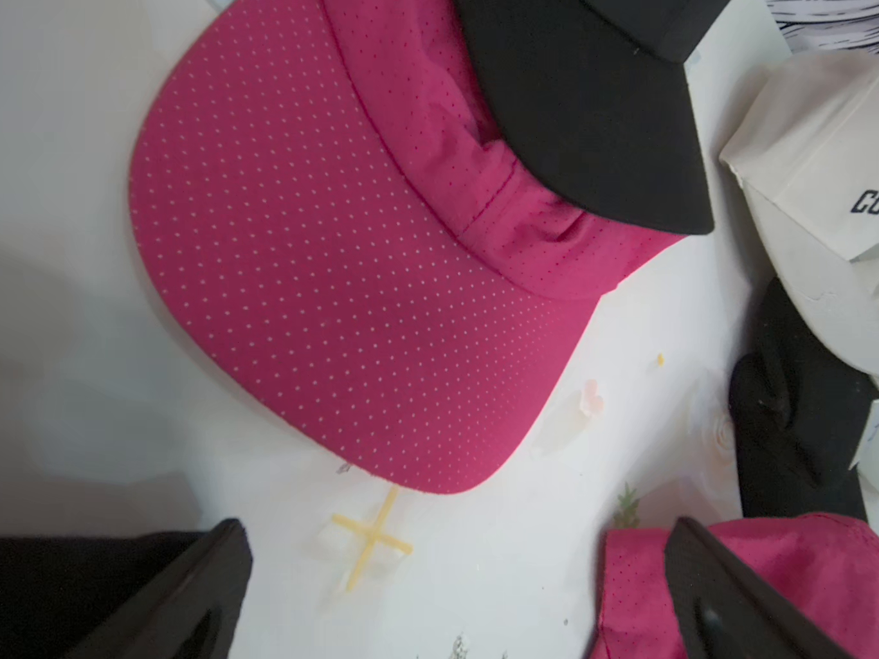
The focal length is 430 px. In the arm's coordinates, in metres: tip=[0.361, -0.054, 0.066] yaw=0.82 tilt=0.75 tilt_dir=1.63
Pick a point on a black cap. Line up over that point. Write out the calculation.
Black cap: pixel (589, 8)
Going straight down, the gripper lands at: (380, 478)
Offset right in the image ~ 0.087 m
Offset up in the image ~ 0.169 m
Image right, in the arm's axes = (cos(yaw), sin(yaw)) = (cos(0.82), sin(0.82)) = (0.682, 0.731)
Image up, in the arm's axes = (-sin(yaw), cos(yaw)) = (-0.731, 0.682)
Move = offset right * image right + offset up * image up = 0.087 * (0.682, 0.731) + 0.169 * (-0.731, 0.682) = (-0.064, 0.179) m
Goal = tip + move = (0.361, -0.054) + (-0.064, 0.179) = (0.297, 0.125) m
Length of the move = sqrt((-0.064)**2 + 0.179**2) = 0.190 m
Lined up before the move (within 0.02 m)? 0.190 >= 0.02, so no
